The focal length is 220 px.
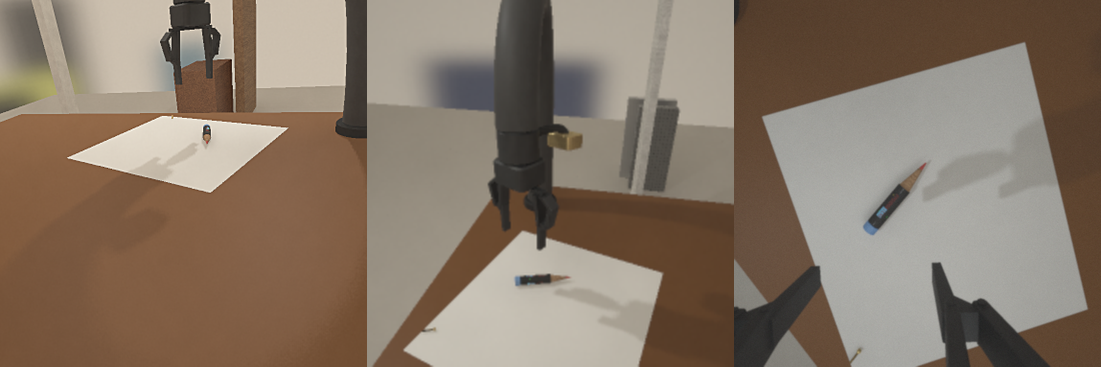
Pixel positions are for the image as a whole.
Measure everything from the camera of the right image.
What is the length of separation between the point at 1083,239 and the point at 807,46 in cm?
42.6

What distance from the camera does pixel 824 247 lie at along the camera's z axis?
270 millimetres

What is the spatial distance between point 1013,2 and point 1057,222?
28.1 centimetres

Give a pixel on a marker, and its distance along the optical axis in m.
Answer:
(891, 202), 0.253 m

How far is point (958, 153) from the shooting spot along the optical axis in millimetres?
271

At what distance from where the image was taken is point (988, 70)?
26.6cm

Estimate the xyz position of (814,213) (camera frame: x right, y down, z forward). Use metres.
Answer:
(-0.127, 0.038, 0.266)

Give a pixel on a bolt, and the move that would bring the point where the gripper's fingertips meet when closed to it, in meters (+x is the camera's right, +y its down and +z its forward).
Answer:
[856,354], offset (-0.050, 0.158, 0.125)

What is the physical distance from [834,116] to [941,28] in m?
0.166

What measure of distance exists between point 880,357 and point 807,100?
0.342m

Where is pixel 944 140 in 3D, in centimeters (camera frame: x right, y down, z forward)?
(3.3, -5.4, 26.9)

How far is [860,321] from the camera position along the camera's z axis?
0.922 feet

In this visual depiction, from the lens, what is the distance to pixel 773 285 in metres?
0.271

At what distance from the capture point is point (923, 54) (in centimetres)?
26.0

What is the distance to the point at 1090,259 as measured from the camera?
29.4cm

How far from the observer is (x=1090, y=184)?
28.6 centimetres
